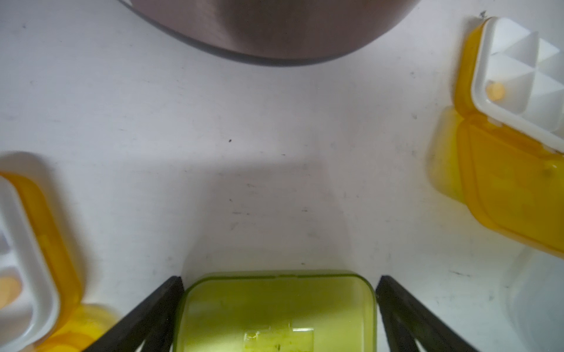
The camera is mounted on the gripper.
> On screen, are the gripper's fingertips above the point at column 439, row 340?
Yes.
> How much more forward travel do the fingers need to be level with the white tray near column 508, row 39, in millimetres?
Close to 100 millimetres.
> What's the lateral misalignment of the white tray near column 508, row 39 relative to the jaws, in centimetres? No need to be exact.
My estimate is 16 centimetres right.
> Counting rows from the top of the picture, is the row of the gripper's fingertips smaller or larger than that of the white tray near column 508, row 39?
The row number is larger for the gripper's fingertips.
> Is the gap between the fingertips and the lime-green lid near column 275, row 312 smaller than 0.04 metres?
yes
